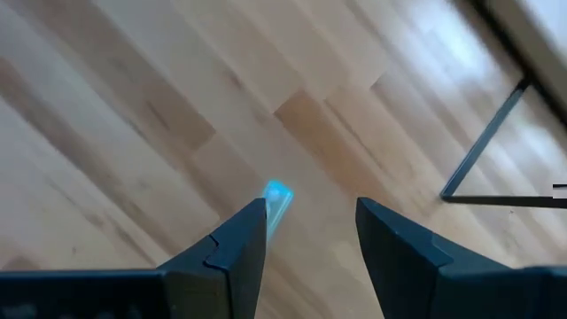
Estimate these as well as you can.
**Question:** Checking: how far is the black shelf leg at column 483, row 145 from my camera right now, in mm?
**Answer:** Around 317 millimeters

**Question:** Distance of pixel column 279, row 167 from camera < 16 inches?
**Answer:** Yep

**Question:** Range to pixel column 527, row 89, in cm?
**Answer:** Around 35.4 centimeters

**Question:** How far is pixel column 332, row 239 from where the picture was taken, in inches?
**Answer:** Around 9.7 inches

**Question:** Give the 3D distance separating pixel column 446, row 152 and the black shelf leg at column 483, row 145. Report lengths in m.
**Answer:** Around 0.054 meters

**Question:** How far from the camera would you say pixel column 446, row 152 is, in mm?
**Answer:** Around 300 millimeters

